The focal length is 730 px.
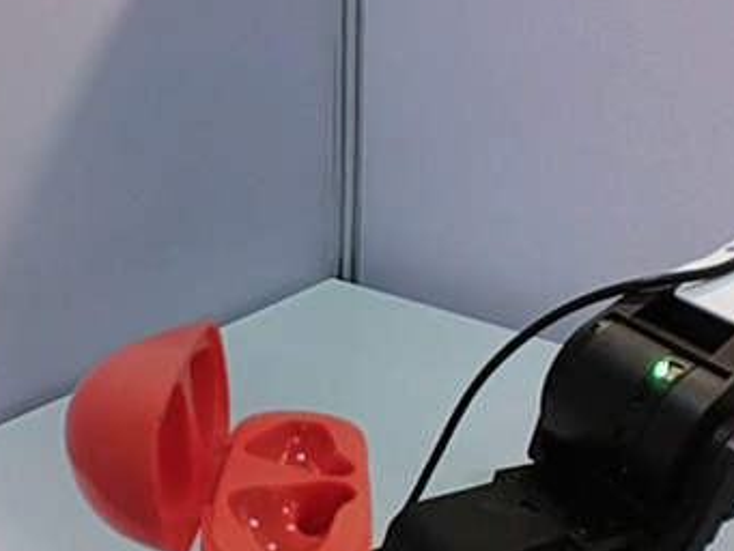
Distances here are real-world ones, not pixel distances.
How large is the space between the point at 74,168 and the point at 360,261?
1.730 ft

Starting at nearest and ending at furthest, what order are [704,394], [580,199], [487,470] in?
[704,394]
[487,470]
[580,199]

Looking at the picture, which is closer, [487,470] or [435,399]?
[487,470]

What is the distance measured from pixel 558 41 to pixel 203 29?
43.0 centimetres

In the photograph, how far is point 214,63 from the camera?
81.5 cm

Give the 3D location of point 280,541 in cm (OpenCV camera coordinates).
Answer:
(-0.9, 3.0, 8.0)

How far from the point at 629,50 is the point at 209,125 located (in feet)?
1.671

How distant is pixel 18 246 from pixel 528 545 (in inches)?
23.20

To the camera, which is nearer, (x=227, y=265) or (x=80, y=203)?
(x=80, y=203)

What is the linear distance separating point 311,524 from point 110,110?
0.701 m

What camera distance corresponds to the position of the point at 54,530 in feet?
1.742

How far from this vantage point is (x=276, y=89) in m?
0.920

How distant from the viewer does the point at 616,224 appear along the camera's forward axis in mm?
887

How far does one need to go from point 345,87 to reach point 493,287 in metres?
0.354

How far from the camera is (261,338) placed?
0.888m

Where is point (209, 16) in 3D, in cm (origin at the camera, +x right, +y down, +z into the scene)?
(-17.5, -29.7, 78.9)

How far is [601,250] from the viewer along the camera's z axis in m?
0.906

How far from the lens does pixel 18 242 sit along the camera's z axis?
0.651 m

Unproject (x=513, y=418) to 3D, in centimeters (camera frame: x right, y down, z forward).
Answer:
(15.2, 14.6, 73.8)

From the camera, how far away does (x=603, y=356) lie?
260mm

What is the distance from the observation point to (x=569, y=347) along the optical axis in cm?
27.2

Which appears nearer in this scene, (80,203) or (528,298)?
(80,203)

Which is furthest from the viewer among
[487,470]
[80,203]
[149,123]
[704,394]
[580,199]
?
[580,199]
